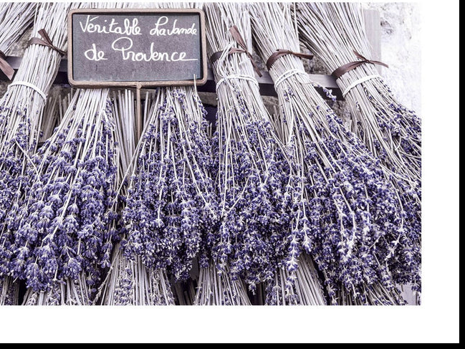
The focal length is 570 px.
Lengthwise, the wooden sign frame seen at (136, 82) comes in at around 209 mm.
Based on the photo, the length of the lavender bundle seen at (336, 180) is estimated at 435 mm.
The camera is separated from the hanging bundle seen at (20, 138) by 813 mm.
